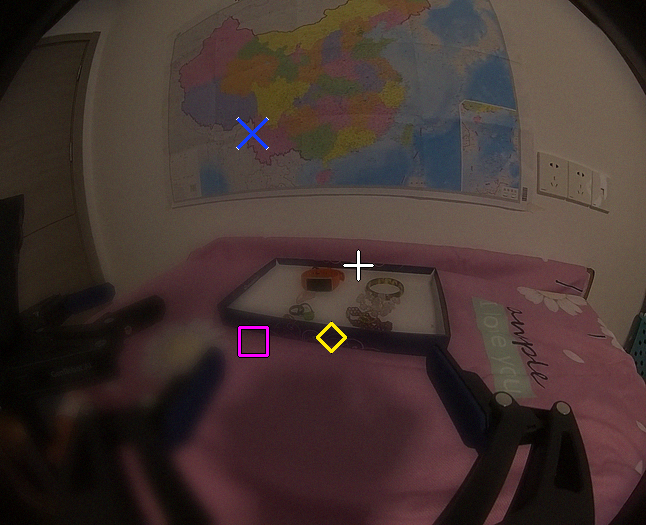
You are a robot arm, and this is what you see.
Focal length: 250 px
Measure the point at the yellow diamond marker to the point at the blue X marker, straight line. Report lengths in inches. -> 19.1 in
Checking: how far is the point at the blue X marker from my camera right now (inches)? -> 19.1 in
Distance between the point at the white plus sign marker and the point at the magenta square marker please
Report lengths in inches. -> 8.9 in
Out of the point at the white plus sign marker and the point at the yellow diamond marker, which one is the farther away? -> The point at the white plus sign marker
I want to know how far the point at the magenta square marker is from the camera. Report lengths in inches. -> 11.7 in
